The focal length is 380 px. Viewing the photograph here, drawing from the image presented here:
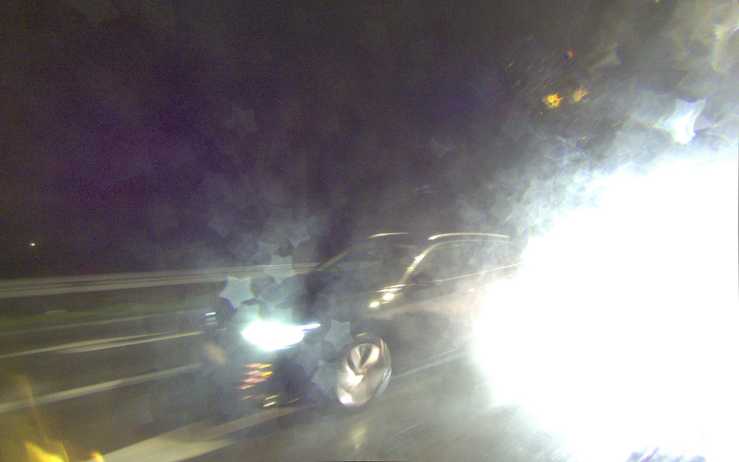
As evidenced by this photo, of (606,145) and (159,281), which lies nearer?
(159,281)

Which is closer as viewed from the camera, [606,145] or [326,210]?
[326,210]

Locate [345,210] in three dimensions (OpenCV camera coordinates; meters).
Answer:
(-0.92, -0.74, 18.69)

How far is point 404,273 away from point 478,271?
110 cm

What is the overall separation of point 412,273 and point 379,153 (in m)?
15.5

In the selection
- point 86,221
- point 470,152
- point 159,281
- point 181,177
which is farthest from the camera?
point 470,152

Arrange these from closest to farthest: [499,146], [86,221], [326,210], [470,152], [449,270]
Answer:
[449,270] → [86,221] → [326,210] → [499,146] → [470,152]

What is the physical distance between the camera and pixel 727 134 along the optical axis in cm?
5070

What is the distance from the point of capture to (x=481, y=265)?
4.30 meters

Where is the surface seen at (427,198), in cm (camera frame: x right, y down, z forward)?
(329, -144, 2007)

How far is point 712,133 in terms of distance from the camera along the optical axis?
5109cm

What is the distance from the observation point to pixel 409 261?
3.88 meters

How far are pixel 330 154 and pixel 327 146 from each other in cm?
95

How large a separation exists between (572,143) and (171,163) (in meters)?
33.6

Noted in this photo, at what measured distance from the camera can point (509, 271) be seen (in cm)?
412

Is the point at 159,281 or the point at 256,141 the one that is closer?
the point at 159,281

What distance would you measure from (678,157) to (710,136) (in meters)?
14.3

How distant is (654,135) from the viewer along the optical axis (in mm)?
38614

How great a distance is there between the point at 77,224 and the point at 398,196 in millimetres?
12584

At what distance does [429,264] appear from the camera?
14.9 ft

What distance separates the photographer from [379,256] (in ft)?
12.5

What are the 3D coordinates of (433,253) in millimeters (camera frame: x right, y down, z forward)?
(802, 299, 4427)

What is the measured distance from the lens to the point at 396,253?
391cm
